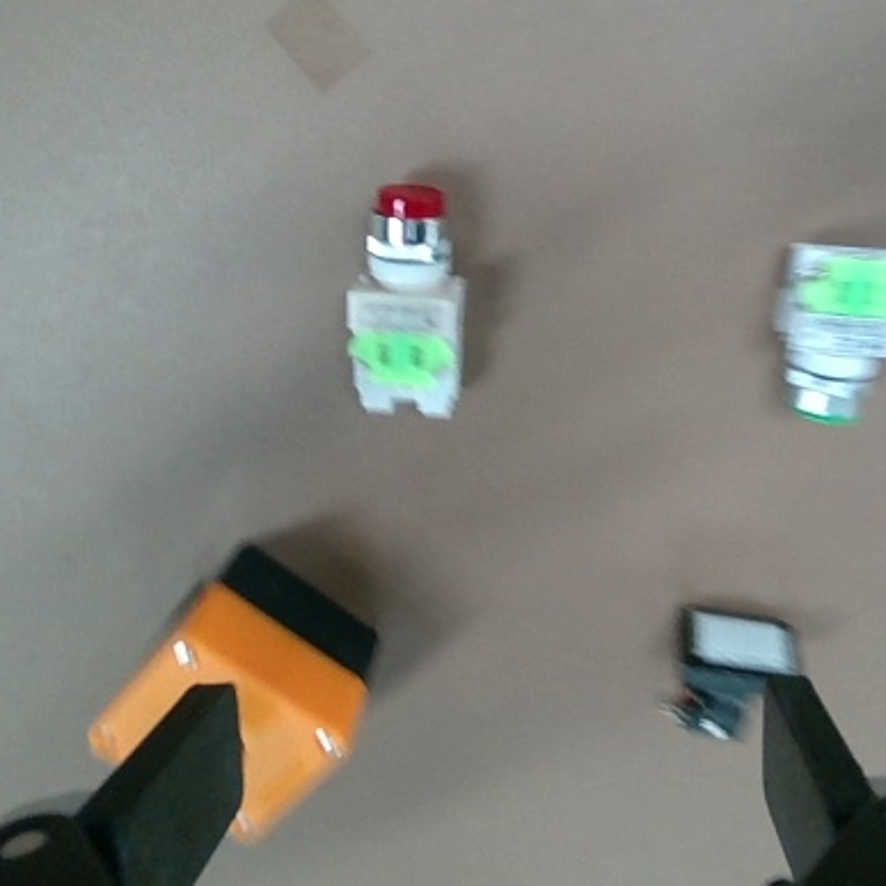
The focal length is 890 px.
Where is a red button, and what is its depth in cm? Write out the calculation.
Location: (401, 200)
Edge pixels: (378, 201), (443, 201)
Apparent size = 443 - 378 = 65 px
True size: about 2.2 cm
Distance from the camera = focal length * true size / apparent size = 890 * 2.2 / 65 = 30.1 cm
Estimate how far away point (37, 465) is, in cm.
36.6
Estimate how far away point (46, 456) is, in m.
0.364
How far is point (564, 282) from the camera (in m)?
0.332
